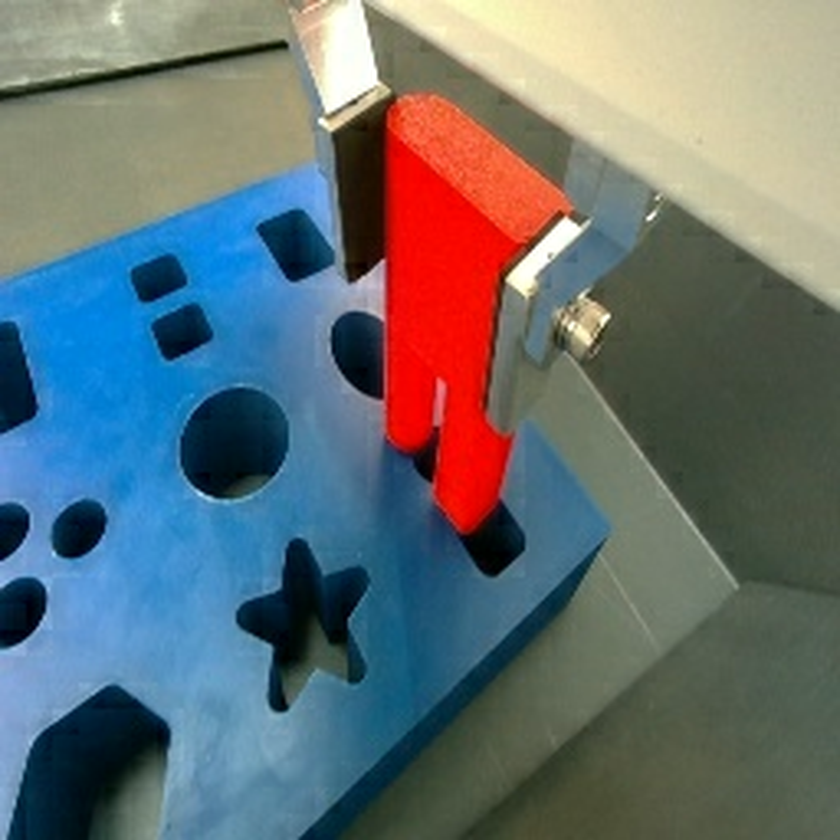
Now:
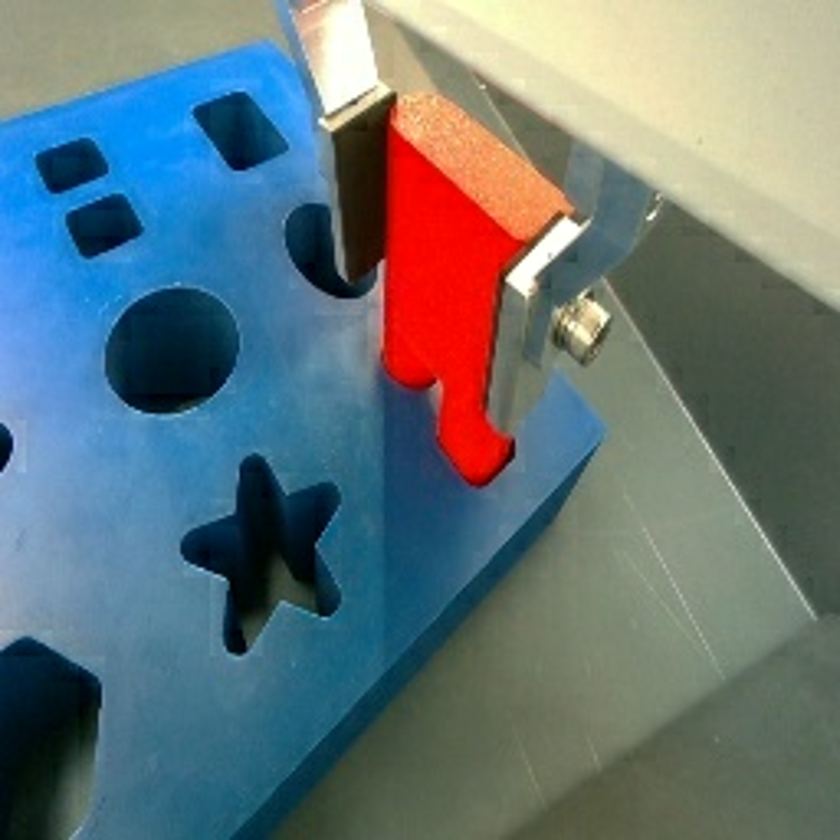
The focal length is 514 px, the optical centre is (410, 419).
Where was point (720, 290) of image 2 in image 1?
[636, 314]
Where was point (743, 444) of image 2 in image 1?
[668, 445]
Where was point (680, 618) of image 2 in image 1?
[621, 607]
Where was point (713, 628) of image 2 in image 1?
[650, 611]
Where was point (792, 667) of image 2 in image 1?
[715, 633]
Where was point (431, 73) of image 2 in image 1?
hidden
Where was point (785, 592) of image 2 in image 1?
[712, 569]
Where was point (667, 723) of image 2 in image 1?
[612, 699]
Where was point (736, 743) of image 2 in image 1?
[666, 705]
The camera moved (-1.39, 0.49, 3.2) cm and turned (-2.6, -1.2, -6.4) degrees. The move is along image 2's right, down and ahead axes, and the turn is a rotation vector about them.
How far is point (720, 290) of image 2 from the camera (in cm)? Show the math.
In image 1: (636, 314)
Lens distortion: small, but non-square pixels can throw off triangulation
Depth by eye: about 24.2 cm
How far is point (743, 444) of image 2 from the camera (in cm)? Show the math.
In image 1: (668, 445)
Lens distortion: small
Without the rotation = (668, 445) rotated by (2.6, 1.2, 6.4) degrees = (678, 451)
Disparity in x = 678 - 743 = -65 px
Pixels from centre = 678 - 410 = 268 px
Depth = (focal length * move right - pixels from centre * move ahead) / disparity = (514 * (-1.39) - 268 * 3.2) / (-65) = (-714.46 - 857.6) / (-65) = -1572.06 / (-65) = 24.2 cm
